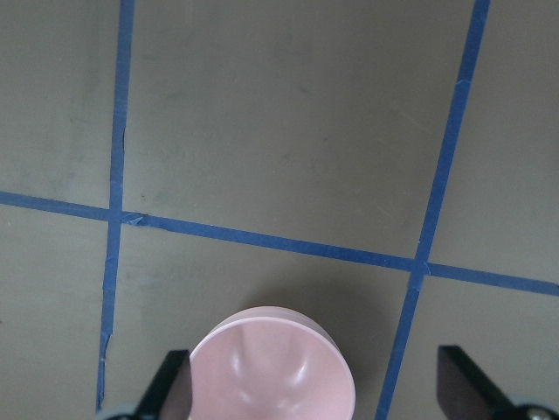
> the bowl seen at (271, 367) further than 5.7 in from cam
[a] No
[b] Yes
[b] Yes
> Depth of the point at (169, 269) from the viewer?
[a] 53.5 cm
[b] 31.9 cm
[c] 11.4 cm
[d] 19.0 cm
[b] 31.9 cm
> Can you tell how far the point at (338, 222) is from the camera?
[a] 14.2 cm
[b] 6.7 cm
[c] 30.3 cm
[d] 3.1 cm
[c] 30.3 cm
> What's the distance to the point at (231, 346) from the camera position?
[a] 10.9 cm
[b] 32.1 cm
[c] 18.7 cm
[b] 32.1 cm
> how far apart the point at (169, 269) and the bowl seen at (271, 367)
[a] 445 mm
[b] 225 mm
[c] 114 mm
[c] 114 mm
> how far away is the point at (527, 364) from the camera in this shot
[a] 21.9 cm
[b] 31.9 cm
[b] 31.9 cm
